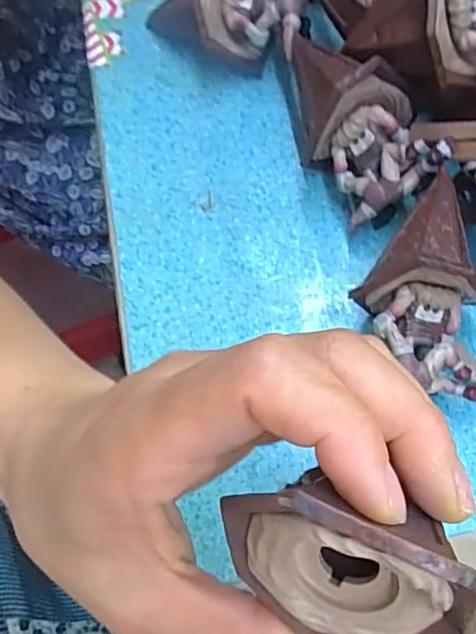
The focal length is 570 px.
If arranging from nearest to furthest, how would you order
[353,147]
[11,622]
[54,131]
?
[353,147] < [11,622] < [54,131]

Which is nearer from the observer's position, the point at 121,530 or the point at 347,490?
the point at 347,490

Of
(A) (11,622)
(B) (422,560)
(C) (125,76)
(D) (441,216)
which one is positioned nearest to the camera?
(B) (422,560)

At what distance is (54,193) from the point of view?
1.869ft

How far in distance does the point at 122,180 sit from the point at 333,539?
0.905 ft

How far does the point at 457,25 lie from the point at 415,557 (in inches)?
9.42

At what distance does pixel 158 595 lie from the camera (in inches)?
5.79

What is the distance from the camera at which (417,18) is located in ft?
0.843

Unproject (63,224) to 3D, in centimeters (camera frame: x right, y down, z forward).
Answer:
(-15.9, -8.3, 59.1)

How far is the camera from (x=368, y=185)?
0.286 m

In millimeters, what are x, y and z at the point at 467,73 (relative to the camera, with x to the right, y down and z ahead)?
(110, -113, 271)

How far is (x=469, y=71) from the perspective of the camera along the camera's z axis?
27.1 centimetres

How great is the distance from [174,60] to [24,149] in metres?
0.248

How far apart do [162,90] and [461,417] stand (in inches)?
10.10

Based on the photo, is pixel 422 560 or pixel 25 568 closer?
pixel 422 560

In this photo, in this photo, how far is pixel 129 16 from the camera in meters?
0.393

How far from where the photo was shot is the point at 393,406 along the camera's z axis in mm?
121

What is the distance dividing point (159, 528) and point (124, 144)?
262 mm

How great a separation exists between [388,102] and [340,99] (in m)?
0.032

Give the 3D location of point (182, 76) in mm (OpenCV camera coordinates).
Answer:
(-29, -140, 369)

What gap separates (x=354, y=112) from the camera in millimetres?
288

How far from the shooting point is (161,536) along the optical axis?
14.4 cm

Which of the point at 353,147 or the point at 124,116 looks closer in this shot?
the point at 353,147
